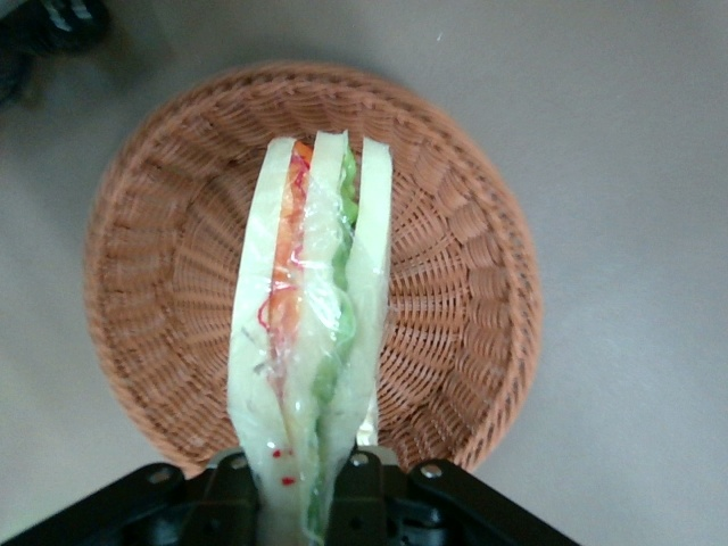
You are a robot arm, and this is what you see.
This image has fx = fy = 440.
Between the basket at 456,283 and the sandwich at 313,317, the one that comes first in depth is the sandwich.
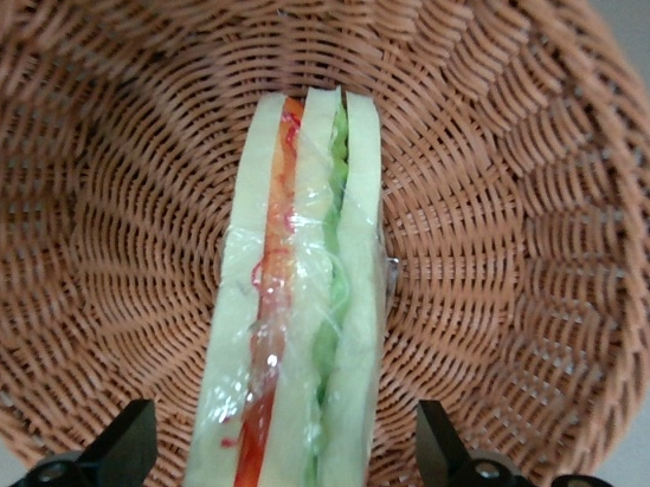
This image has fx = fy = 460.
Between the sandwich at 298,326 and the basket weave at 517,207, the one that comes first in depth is the sandwich.
